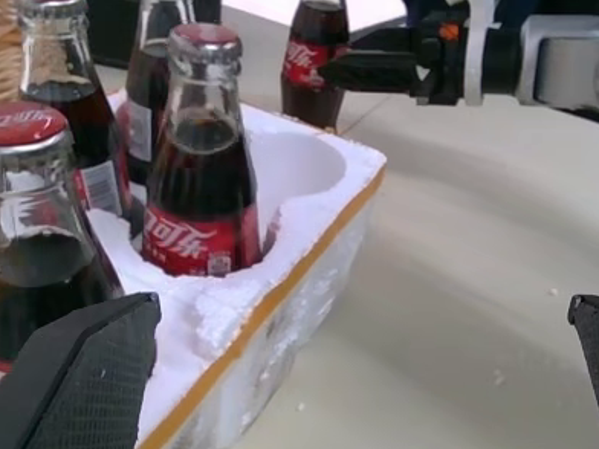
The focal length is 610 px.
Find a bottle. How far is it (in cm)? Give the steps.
Position in the image: (200, 208)
Opposite edges: (201, 23), (201, 274)
Span in the image = 274 - 23 = 251 px
Real span ≈ 10.5 cm
Depth = focal length × real span / span in the image = 610 × 10.5 / 251 = 25.5 cm
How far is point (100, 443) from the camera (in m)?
0.08
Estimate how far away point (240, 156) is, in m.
0.26
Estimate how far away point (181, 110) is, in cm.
24.6
